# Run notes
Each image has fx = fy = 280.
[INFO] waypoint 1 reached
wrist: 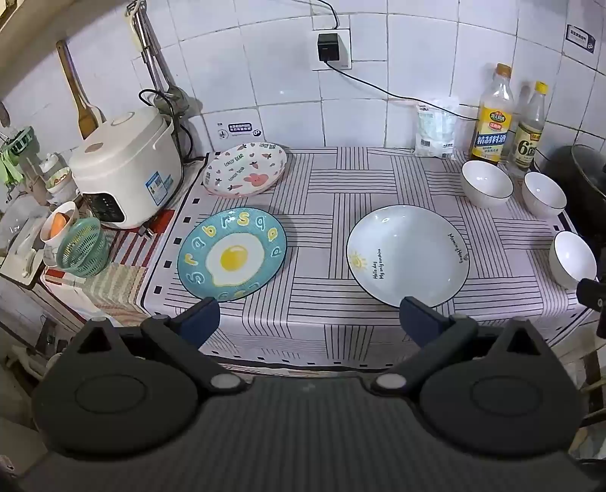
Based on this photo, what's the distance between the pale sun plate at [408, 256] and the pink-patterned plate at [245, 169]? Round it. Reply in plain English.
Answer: distance from the pale sun plate at [408, 256] to the pink-patterned plate at [245, 169] is roughly 42 cm
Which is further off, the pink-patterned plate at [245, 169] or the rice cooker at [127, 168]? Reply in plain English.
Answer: Between the pink-patterned plate at [245, 169] and the rice cooker at [127, 168], the one lying at greater depth is the pink-patterned plate.
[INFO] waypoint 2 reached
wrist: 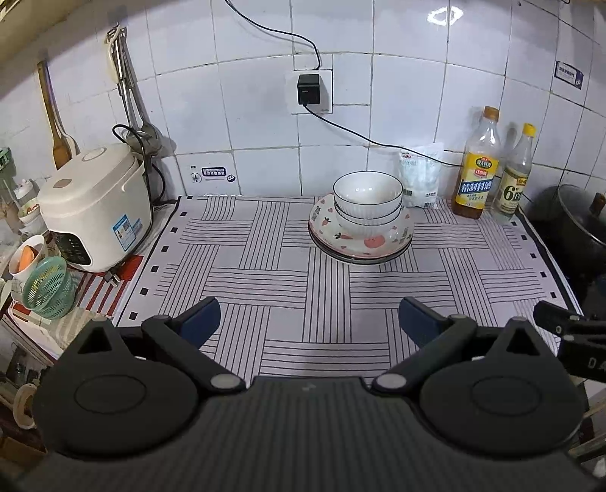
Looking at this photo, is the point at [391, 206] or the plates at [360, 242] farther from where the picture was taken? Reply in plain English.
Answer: Depth comparison of the point at [391, 206] and the plates at [360, 242]: the farther is the plates at [360, 242].
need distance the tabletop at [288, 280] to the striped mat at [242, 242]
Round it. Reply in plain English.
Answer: Taking depth into account, the tabletop at [288, 280] and the striped mat at [242, 242] are 14 cm apart.
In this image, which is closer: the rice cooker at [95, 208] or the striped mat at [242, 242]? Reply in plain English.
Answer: From the camera's viewpoint, the closer of the rice cooker at [95, 208] and the striped mat at [242, 242] is the rice cooker.
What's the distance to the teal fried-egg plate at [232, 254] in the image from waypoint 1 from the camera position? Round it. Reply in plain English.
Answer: The z-distance from the camera to the teal fried-egg plate at [232, 254] in the image from waypoint 1 is 49 cm.
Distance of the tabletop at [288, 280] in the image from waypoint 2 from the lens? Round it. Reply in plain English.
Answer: The z-distance from the camera to the tabletop at [288, 280] in the image from waypoint 2 is 49 cm.
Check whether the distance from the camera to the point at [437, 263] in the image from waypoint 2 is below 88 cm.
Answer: yep
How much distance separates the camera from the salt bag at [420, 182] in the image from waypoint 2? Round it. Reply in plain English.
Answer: From the lens, the salt bag at [420, 182] in the image from waypoint 2 is about 57 cm away.
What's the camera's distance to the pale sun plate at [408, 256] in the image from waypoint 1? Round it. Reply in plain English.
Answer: The pale sun plate at [408, 256] in the image from waypoint 1 sits 45 cm from the camera.
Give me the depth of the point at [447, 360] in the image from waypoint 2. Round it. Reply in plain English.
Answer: The distance from the camera to the point at [447, 360] in the image from waypoint 2 comes out to 7 cm.
